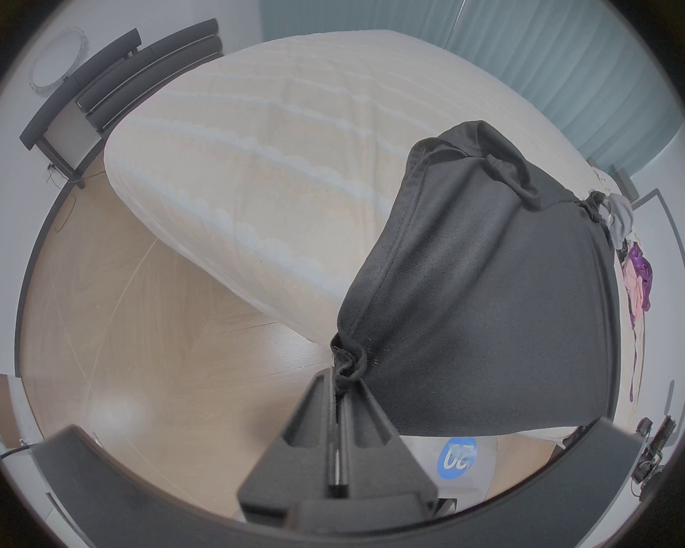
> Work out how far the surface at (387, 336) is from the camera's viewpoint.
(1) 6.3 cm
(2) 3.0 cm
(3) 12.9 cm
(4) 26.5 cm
3
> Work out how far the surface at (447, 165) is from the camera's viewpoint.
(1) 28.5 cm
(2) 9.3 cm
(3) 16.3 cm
3
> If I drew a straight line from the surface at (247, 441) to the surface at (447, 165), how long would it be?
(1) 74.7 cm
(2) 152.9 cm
1
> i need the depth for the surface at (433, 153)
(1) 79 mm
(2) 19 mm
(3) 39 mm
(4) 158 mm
4
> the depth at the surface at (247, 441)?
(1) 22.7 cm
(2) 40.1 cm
2
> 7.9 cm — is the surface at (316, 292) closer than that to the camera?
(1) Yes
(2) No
2
